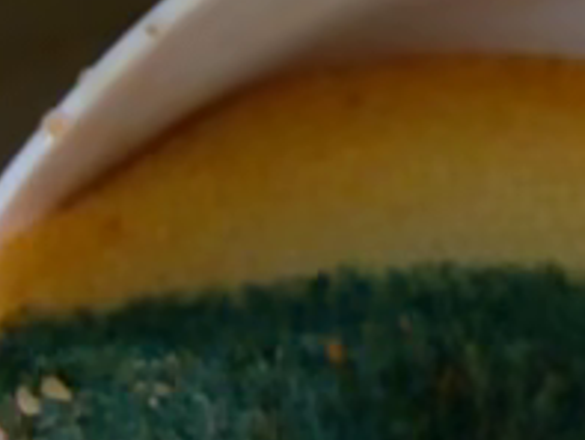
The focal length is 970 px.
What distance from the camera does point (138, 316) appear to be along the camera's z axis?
0.071 metres

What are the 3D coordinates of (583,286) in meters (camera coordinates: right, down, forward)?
(0.020, 0.005, 0.065)

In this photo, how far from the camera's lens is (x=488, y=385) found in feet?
0.212

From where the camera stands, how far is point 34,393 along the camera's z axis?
73mm

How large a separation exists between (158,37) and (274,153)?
1.4cm

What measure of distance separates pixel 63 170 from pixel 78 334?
0.017 meters

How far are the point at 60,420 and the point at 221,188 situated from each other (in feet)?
0.068

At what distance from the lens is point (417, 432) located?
2.58 inches

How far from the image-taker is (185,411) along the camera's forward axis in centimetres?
6.9

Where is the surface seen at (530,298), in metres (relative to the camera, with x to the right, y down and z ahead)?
(0.016, 0.005, 0.065)

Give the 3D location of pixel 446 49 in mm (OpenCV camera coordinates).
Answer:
(13, -14, 80)

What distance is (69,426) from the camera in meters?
0.073

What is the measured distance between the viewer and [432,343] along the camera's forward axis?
6.5 cm

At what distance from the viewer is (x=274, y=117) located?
0.079m

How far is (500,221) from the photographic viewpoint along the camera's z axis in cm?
6.8

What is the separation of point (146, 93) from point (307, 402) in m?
0.030
